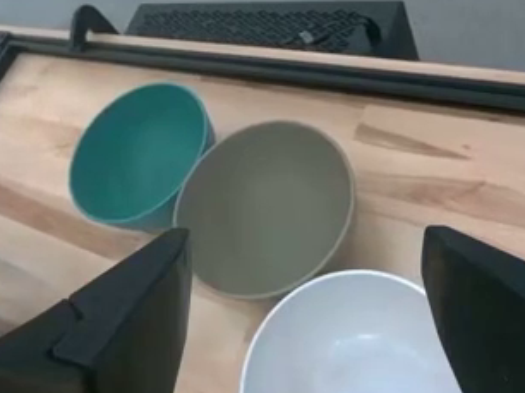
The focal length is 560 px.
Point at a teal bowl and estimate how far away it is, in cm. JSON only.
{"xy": [146, 138], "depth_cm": 57.6}
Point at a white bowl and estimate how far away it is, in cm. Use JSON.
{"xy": [349, 386], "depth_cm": 39.2}
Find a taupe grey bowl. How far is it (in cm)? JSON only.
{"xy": [265, 205], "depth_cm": 47.8}
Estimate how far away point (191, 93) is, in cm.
52.7
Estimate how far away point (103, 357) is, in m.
0.061
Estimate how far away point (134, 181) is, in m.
0.570
